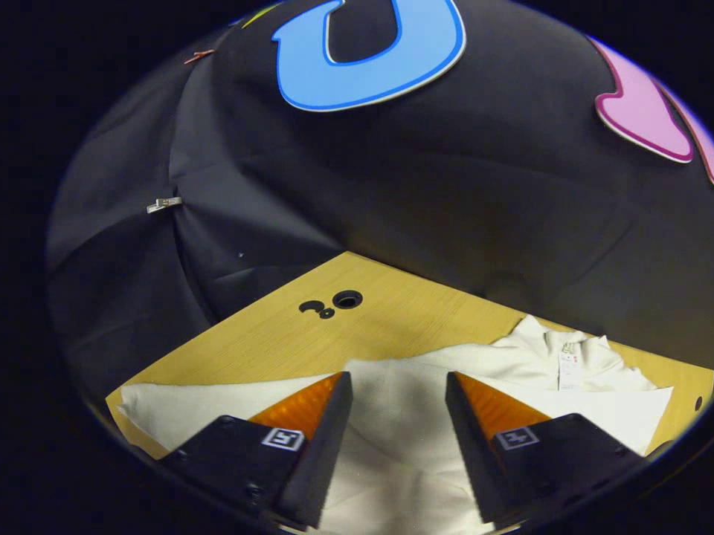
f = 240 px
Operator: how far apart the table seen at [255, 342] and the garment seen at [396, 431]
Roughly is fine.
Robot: Close to 25cm.
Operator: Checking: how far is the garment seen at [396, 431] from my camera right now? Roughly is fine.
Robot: Depth: 19cm.
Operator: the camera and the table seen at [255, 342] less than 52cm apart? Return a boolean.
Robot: True
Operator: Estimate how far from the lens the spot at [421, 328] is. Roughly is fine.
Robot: 32cm from the camera.
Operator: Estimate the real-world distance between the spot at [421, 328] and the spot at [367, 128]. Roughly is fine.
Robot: ~32cm
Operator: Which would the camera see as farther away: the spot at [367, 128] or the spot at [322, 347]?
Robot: the spot at [322, 347]
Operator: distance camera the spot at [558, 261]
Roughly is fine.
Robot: About 21cm.
